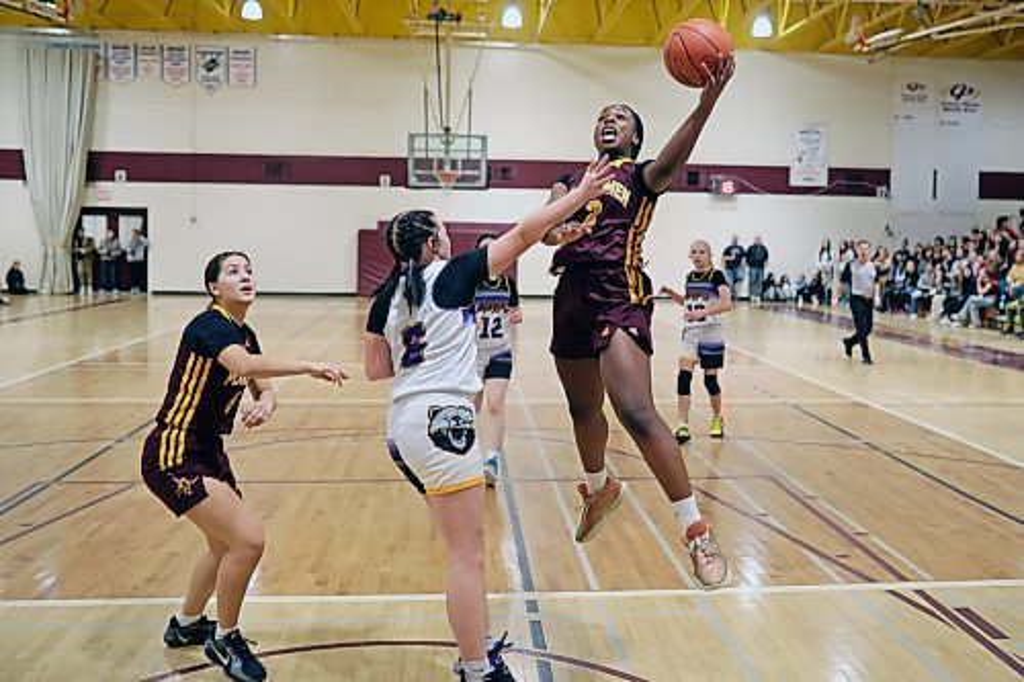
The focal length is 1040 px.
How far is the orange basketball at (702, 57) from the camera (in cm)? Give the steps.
Edges: (719, 23), (673, 79)
True span ≈ 31.0 cm
Apparent span = √((719 - 673)² + (79 - 23)²) = 72 px
Depth = focal length · true span / apparent span = 1040 · 31.0 / 72 = 447.8 cm
